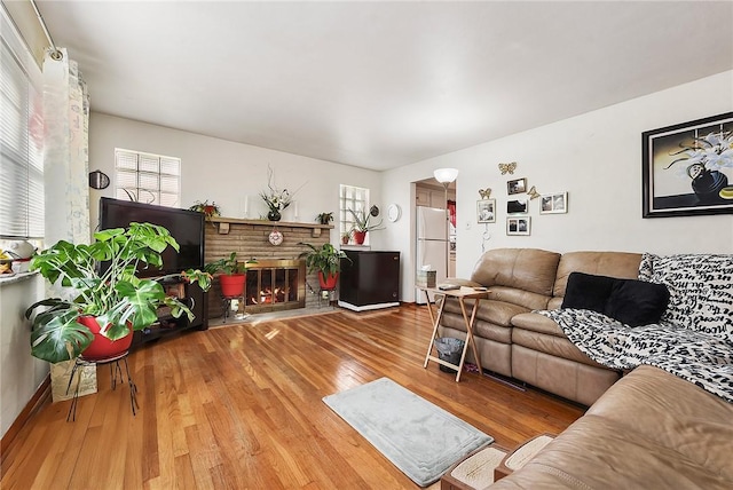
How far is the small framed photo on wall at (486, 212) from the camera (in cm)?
407.8
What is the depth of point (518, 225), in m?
3.727
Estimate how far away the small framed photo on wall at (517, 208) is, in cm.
374.7
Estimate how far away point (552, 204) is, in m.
3.410
